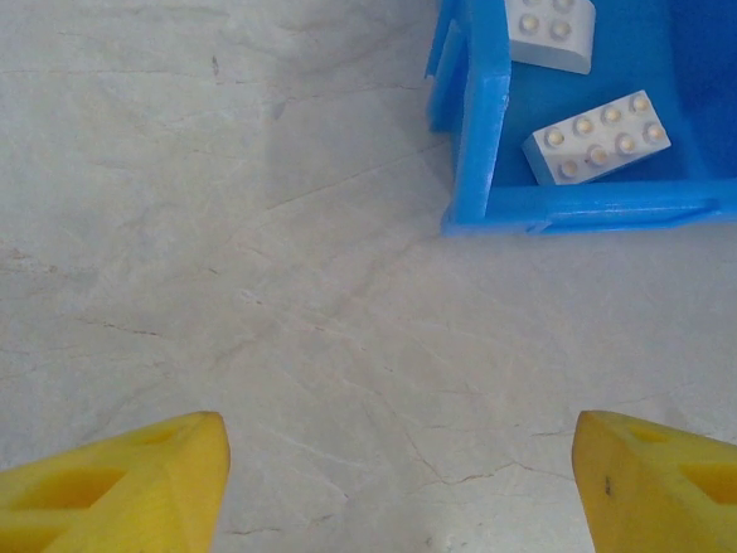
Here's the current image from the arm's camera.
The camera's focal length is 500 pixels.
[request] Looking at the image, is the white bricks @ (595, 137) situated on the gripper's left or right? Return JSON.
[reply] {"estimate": "right"}
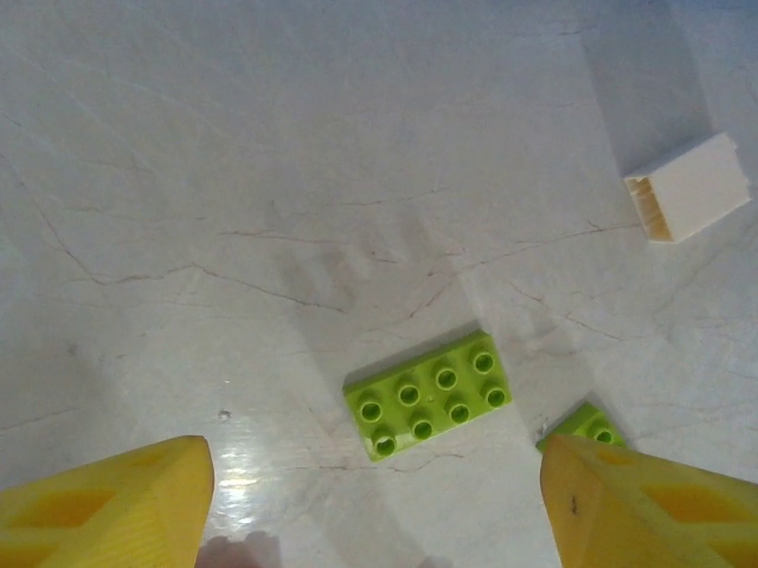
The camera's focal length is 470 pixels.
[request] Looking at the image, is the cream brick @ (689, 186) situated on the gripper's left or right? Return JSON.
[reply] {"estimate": "right"}
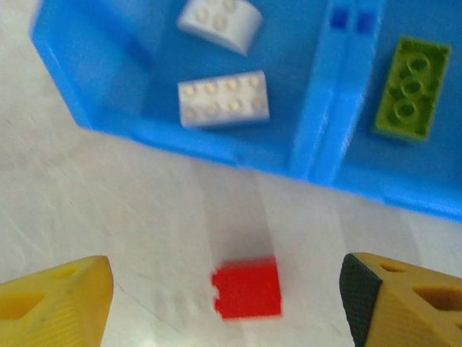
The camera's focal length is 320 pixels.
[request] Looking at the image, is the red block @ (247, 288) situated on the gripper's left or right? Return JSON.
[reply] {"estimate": "right"}
